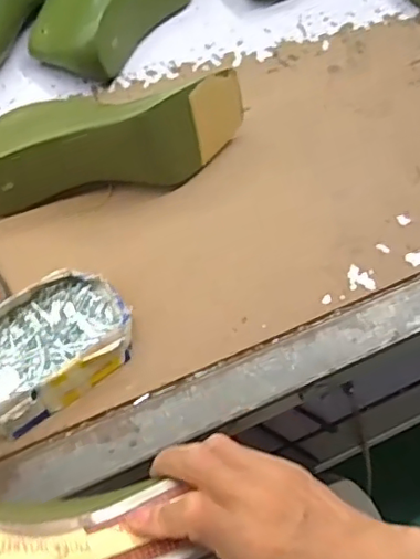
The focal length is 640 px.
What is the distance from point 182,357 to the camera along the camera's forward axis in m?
0.455

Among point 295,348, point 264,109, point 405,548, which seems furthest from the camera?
point 264,109

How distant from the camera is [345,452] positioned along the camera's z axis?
0.805m

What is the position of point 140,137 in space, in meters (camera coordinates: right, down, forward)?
(-0.052, -0.105, 0.490)

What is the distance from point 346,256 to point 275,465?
8.13 inches

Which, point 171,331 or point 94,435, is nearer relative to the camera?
point 94,435

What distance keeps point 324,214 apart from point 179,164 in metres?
0.123

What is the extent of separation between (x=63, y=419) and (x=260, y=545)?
0.572 feet

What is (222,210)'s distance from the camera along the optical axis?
523mm

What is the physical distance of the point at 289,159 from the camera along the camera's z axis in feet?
1.827

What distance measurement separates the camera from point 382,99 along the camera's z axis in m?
0.590

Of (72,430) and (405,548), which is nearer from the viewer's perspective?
(405,548)

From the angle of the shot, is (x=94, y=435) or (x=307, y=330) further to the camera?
(x=307, y=330)

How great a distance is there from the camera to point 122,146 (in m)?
0.492

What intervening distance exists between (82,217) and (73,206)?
0.047 ft

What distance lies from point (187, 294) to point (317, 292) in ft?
0.319

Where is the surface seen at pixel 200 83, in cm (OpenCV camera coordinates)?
(-0.7, -14.4, 49.3)

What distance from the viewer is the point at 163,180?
525 millimetres

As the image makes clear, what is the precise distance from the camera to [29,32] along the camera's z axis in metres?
0.590

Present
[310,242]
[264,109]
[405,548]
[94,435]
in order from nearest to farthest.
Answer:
[405,548] → [94,435] → [310,242] → [264,109]

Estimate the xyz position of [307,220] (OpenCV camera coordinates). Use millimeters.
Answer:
(77, -46, 523)

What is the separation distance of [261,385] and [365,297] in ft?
0.357

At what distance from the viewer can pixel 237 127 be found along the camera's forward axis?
54.8 centimetres
